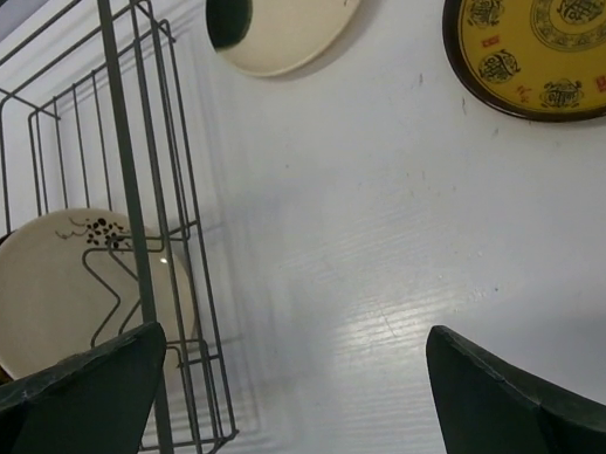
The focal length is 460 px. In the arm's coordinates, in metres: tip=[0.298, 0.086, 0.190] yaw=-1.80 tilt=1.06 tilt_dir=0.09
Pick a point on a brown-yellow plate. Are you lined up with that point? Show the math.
Brown-yellow plate: at (564, 53)
Going straight down, the gripper lands at: (436, 332)
Offset right in the image ≈ 0.082 m
Offset up in the image ≈ 0.163 m
Image right, in the arm's axes = (cos(yaw), sin(yaw)) = (cos(-1.80), sin(-1.80)) = (-0.227, -0.974)
Image up, in the arm's axes = (-sin(yaw), cos(yaw)) = (0.974, -0.227)
Move = offset right * image right + offset up * image up = 0.082 * (-0.227, -0.974) + 0.163 * (0.974, -0.227) = (0.140, -0.117) m
Target = tip + move = (0.298, 0.086) + (0.140, -0.117) = (0.438, -0.031) m
Length of the move = sqrt(0.140^2 + (-0.117)^2) = 0.182 m
Lined up (within 0.02 m)? 0.182 >= 0.02, so no
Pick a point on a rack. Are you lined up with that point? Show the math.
Rack: at (125, 174)
Going straight down, the gripper lands at: (436, 332)
Offset right in the image ≈ -0.161 m
Offset up in the image ≈ 0.097 m
Image right, in the arm's axes = (cos(yaw), sin(yaw)) = (cos(-1.80), sin(-1.80)) = (-0.227, -0.974)
Image up, in the arm's axes = (-sin(yaw), cos(yaw)) = (0.974, -0.227)
Move = offset right * image right + offset up * image up = -0.161 * (-0.227, -0.974) + 0.097 * (0.974, -0.227) = (0.131, 0.135) m
Target = tip + move = (0.298, 0.086) + (0.131, 0.135) = (0.429, 0.221) m
Length of the move = sqrt(0.131^2 + 0.135^2) = 0.188 m
Lined up (within 0.02 m)? 0.188 >= 0.02, so no
